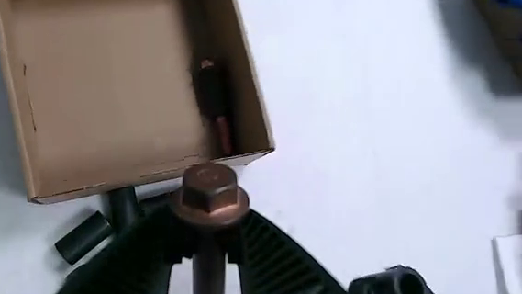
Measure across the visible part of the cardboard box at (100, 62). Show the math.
Actual span ≈ 14.7 cm
Endpoints: (5, 81), (243, 34)
Span in the image = √((243 − 5)² + (81 − 34)²) = 243 px
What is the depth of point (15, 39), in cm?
27.1
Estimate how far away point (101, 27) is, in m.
0.30
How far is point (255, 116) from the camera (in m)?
0.28
